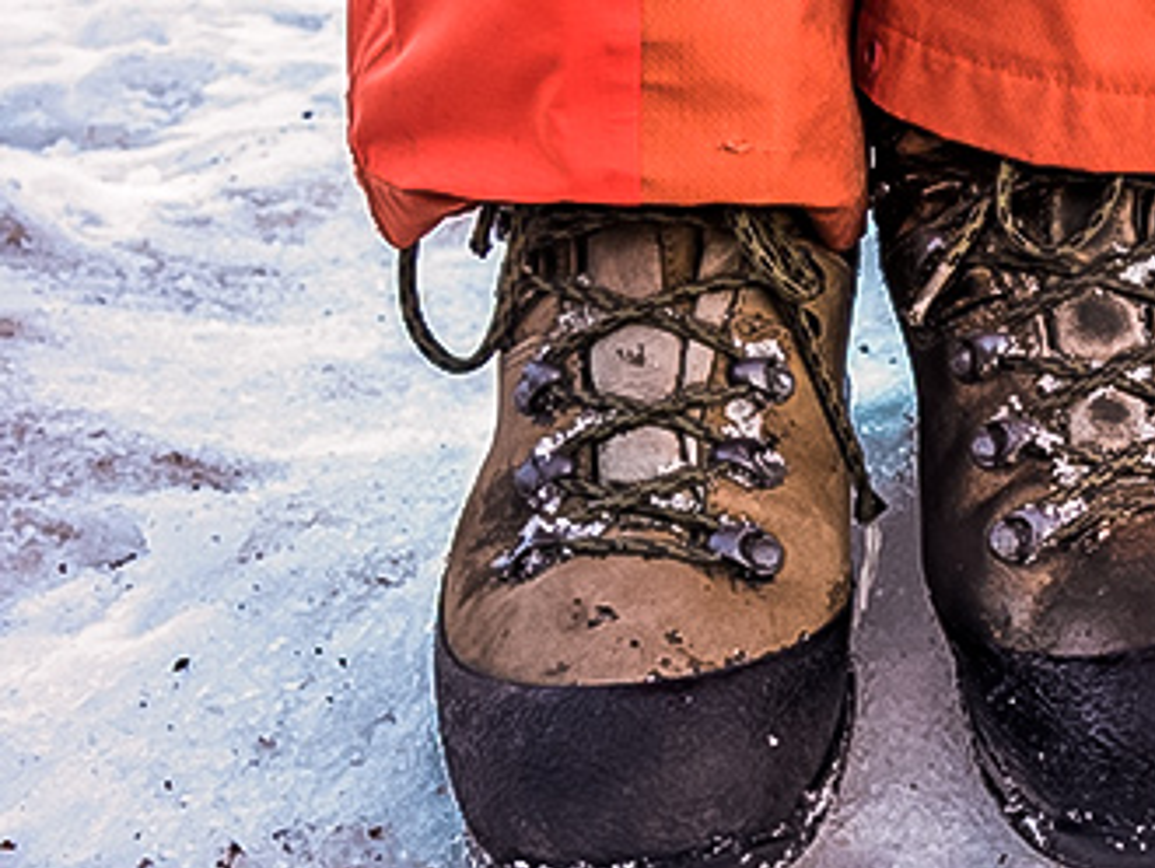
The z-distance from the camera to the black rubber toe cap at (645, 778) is 0.618 m.
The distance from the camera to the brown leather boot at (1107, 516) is 0.662 m.
